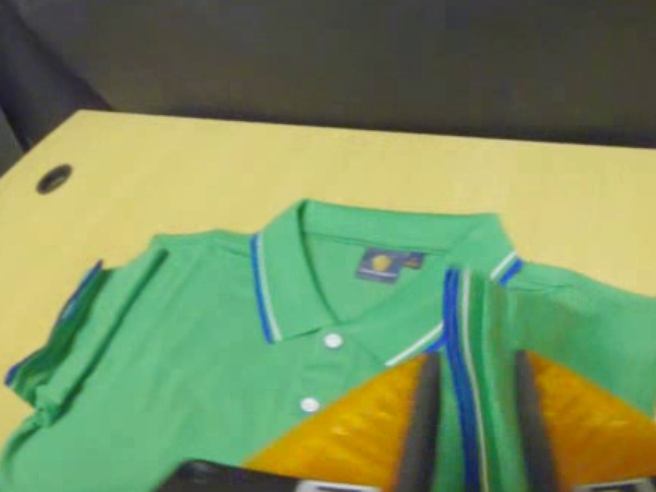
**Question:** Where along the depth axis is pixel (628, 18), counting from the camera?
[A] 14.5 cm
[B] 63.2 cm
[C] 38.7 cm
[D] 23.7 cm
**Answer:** D

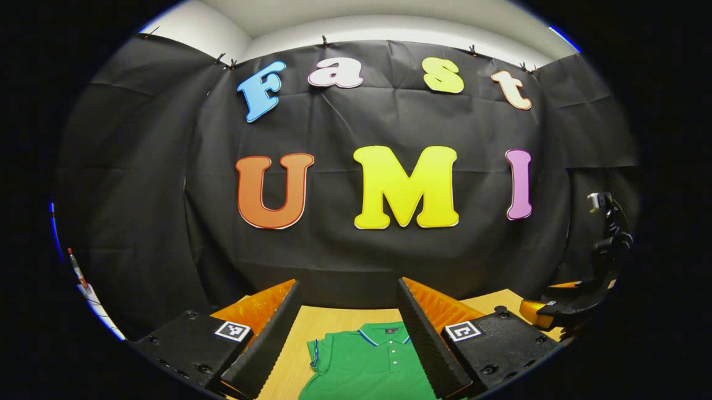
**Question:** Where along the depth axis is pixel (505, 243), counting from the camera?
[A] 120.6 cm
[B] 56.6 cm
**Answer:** B

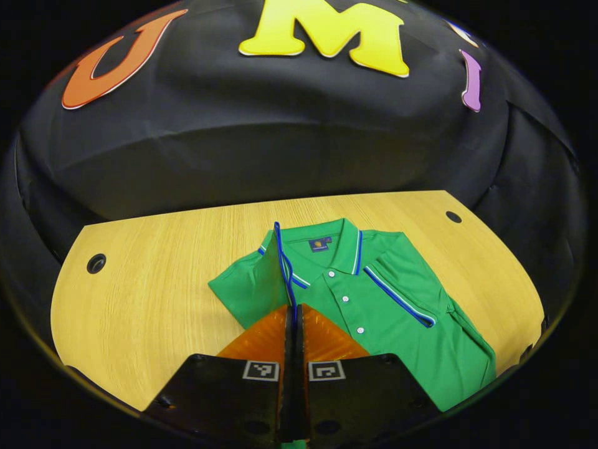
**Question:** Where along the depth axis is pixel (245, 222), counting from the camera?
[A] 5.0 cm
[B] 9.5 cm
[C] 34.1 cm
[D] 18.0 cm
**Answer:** C

